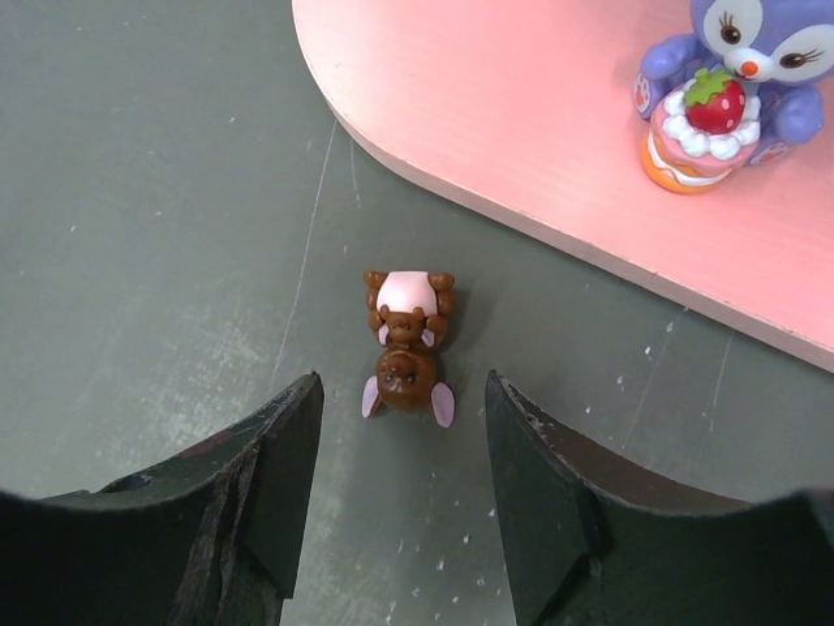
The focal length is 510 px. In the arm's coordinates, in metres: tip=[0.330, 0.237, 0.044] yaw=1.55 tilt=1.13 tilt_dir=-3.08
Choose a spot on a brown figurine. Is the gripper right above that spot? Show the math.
Brown figurine: pixel (409, 303)
Spot straight below the gripper: (409, 390)
Offset right in the image ≈ 0.001 m
Offset up in the image ≈ 0.025 m
Image right, in the arm's axes = (cos(yaw), sin(yaw)) = (cos(1.55), sin(1.55)) = (0.021, 1.000)
Image up, in the arm's axes = (-sin(yaw), cos(yaw)) = (-1.000, 0.021)
Move = offset right · image right + offset up · image up = 0.001 · (0.021, 1.000) + 0.025 · (-1.000, 0.021) = (-0.025, 0.002) m
Goal = tip + move = (0.330, 0.237) + (-0.025, 0.002) = (0.305, 0.239) m
Distance to move = √((-0.025)² + 0.002²) = 0.025 m
Lined up (within 0.02 m)? 0.025 ≥ 0.02, so no
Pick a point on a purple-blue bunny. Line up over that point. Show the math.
Purple-blue bunny: pixel (774, 44)
Spot straight below the gripper: (409, 390)
Offset right in the image ≈ 0.089 m
Offset up in the image ≈ 0.068 m
Image right, in the arm's axes = (cos(yaw), sin(yaw)) = (cos(1.55), sin(1.55)) = (0.021, 1.000)
Image up, in the arm's axes = (-sin(yaw), cos(yaw)) = (-1.000, 0.021)
Move = offset right · image right + offset up · image up = 0.089 · (0.021, 1.000) + 0.068 · (-1.000, 0.021) = (-0.066, 0.090) m
Goal = tip + move = (0.330, 0.237) + (-0.066, 0.090) = (0.264, 0.327) m
Distance to move = √((-0.066)² + 0.090²) = 0.112 m
Lined up before moving (within 0.02 m)? 0.112 ≥ 0.02, so no
